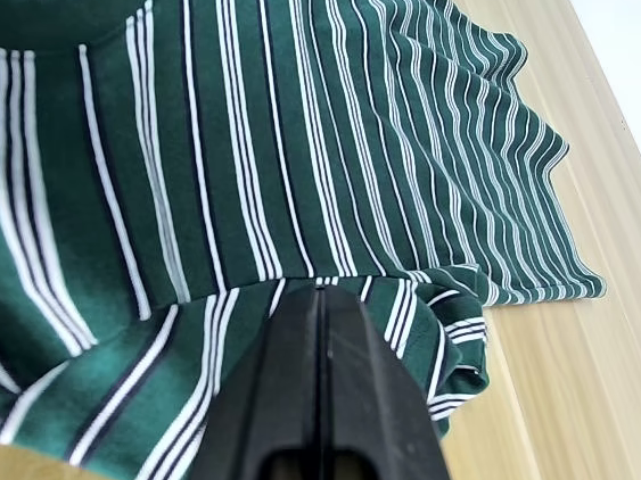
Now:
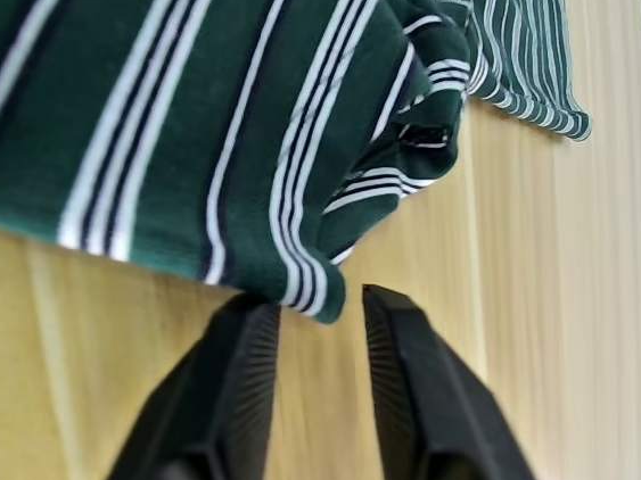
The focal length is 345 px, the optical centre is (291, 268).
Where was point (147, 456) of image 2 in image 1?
on the gripper
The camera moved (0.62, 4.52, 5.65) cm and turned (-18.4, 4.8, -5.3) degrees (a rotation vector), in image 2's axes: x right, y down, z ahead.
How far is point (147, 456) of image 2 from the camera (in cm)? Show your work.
Match in image 1: it moves with the camera, so can't triangulate
Depth by eye ≈ 5.6 cm
